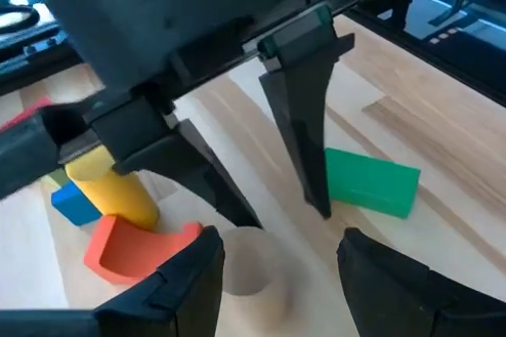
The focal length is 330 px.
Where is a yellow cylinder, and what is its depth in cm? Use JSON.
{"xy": [108, 186], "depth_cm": 17.4}
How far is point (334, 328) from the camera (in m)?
0.167
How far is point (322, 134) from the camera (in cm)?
14.0
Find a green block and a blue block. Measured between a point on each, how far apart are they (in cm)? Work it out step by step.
Green block: pixel (371, 181), depth: about 19.6 cm
Blue block: pixel (75, 203), depth: about 20.6 cm
Difference across the image: about 18.1 cm
Depth difference = 20.6 - 19.6 = 1.0 cm
Distance = sqrt(difference across the image^2 + depth difference^2) = sqrt(18.1^2 + 1.0^2) = 18.1 cm
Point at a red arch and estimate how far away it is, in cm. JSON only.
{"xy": [137, 247], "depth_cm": 19.0}
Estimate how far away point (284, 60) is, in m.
0.122
